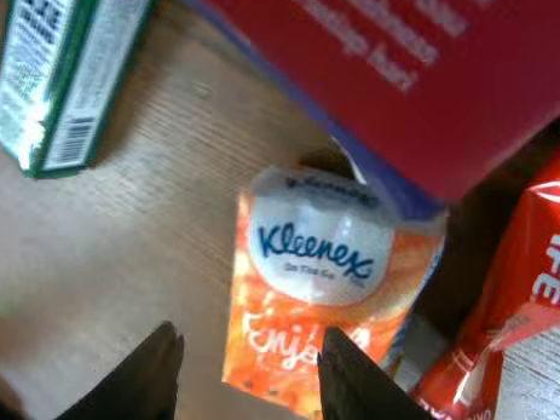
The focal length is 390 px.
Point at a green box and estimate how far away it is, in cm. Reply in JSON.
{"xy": [74, 22], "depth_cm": 12.3}
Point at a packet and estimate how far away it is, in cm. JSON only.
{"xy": [332, 263], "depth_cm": 10.2}
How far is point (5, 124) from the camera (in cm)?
15.2
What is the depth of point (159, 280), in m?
0.181
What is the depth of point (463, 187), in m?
0.061
